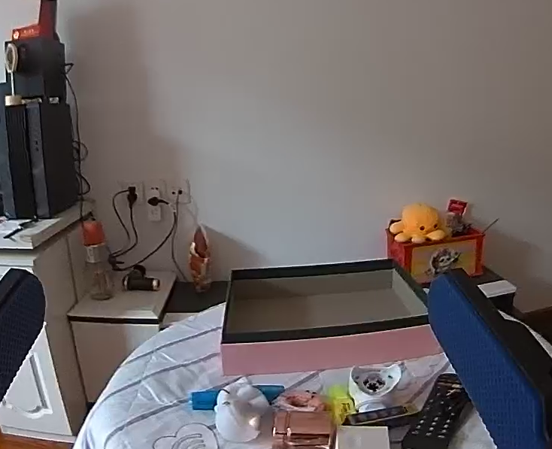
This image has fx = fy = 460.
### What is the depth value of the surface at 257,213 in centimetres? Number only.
170

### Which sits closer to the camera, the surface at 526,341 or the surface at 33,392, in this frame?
surface at 526,341

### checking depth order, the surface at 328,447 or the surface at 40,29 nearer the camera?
surface at 328,447

